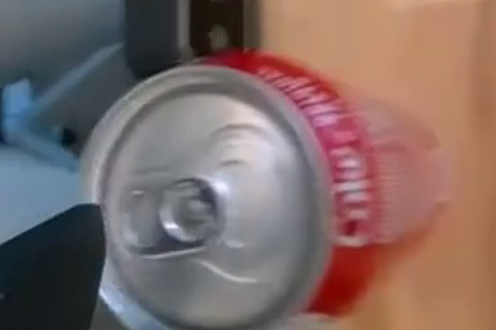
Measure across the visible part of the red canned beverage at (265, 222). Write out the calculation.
Actual size ≈ 6.2 cm
Opposite edges: (93, 136), (373, 276)
Size in the image = √((373 − 93)² + (276 − 136)²) = 313 px
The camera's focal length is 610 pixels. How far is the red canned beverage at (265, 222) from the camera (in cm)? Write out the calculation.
Depth = focal length × actual size ÷ size in the image = 610 × 6.2 ÷ 313 = 12.1 cm
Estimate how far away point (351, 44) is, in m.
0.236
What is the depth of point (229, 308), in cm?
11.5
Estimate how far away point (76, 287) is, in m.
0.092
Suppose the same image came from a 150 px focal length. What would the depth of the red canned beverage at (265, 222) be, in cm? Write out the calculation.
Depth = focal length × actual size ÷ size in the image = 150 × 6.2 ÷ 313 = 3.0 cm
